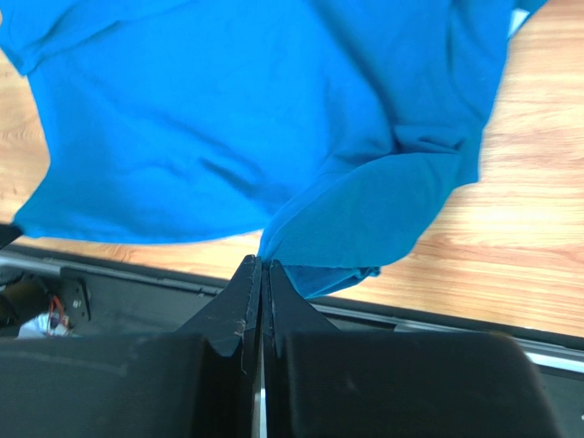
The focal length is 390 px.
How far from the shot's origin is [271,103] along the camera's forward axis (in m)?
0.373

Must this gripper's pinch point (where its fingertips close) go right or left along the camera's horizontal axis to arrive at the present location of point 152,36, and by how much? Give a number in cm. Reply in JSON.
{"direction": "left", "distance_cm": 13.3}

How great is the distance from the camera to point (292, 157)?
38.4 cm

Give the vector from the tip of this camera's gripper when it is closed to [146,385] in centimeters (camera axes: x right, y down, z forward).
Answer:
(0.0, -0.3, -11.9)

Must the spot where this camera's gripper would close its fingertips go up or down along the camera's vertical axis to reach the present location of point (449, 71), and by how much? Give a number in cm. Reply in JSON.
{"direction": "up", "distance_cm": 13.1}

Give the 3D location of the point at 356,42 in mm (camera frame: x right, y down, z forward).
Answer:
(53, -146, 326)

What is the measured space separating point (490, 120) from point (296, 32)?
17.5 centimetres

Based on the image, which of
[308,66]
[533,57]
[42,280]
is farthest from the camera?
[42,280]

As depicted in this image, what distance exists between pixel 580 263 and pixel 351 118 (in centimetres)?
21.6

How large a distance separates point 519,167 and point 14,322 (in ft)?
2.061

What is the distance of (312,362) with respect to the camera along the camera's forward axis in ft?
0.107

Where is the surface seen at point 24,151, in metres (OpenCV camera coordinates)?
(-0.379, -0.095, 0.526)

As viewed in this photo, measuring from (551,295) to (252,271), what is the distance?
0.318 meters

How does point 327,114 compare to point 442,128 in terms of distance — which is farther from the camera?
point 327,114

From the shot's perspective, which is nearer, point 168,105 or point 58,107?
point 168,105

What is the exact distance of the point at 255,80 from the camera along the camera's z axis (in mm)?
372

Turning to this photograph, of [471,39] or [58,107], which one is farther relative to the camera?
[58,107]

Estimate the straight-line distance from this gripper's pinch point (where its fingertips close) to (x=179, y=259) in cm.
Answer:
35.7

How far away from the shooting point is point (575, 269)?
328 mm

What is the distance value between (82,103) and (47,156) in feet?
0.362

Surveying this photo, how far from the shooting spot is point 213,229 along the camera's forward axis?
442mm

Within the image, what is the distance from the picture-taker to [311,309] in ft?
0.303

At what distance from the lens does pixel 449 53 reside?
308mm

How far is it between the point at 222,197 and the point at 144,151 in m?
0.114

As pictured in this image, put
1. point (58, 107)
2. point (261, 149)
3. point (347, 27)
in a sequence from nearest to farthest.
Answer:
point (347, 27), point (261, 149), point (58, 107)

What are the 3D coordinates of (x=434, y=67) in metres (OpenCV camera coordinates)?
(0.110, -0.118, 0.311)

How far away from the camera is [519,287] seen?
1.140ft
